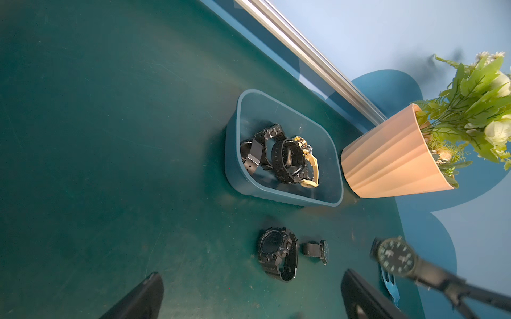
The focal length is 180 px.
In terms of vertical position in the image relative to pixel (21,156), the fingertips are further down.
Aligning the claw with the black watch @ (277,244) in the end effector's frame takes 1.4 inches right and 4.6 inches down.
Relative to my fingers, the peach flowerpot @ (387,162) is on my right.
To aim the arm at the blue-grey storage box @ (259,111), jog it 0.5 inches right and 1.1 inches up.
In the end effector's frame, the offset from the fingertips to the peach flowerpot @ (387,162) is 11.8 inches right, 3.3 inches down and 11.6 inches forward.
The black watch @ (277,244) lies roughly 6.6 inches from the fingertips.
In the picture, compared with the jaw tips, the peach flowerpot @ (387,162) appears higher.
